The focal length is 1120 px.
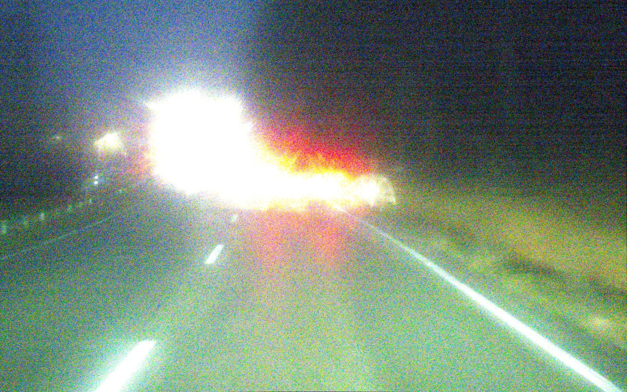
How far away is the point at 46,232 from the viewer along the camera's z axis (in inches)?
920

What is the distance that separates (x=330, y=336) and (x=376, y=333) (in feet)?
2.18

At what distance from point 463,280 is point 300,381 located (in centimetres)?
796

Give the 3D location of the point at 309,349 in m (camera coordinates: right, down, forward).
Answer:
(-0.02, 1.31, 9.40)

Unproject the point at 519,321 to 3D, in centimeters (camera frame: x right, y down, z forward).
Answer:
(212, 131, 1140)

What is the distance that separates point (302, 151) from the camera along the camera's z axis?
99.4 feet

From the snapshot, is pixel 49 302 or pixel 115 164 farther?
pixel 115 164

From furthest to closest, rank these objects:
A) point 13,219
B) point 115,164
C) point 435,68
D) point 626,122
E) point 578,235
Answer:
point 435,68 → point 115,164 → point 626,122 → point 13,219 → point 578,235

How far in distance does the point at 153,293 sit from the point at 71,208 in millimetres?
17744

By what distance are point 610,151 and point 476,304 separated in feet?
60.9

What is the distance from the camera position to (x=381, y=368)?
8698mm

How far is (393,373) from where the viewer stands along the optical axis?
8.21 meters

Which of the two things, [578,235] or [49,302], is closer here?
[49,302]

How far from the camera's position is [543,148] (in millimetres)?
35268

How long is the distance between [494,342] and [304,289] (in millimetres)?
4466

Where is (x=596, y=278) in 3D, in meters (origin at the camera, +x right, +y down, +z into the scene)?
(3.72, 1.12, 14.59)

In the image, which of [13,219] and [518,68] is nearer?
[13,219]

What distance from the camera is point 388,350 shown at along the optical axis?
30.8 ft

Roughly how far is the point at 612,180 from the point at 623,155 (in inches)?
161

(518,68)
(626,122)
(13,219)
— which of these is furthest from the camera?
(518,68)

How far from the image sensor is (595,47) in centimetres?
2651

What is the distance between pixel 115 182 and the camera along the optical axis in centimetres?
3518

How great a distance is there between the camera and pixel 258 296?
44.1ft
